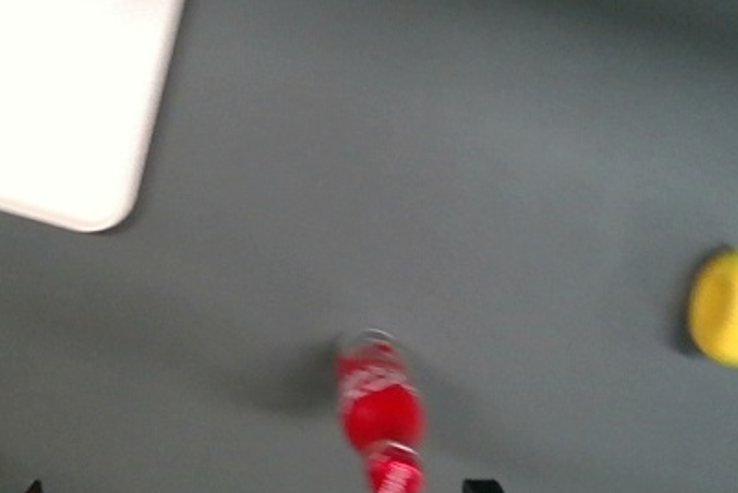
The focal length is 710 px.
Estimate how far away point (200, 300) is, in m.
0.559
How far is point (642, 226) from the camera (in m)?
0.538
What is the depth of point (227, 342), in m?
0.565
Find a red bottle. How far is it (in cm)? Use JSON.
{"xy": [380, 410], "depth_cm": 43.2}
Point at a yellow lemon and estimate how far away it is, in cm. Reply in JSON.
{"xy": [737, 305], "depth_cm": 50.1}
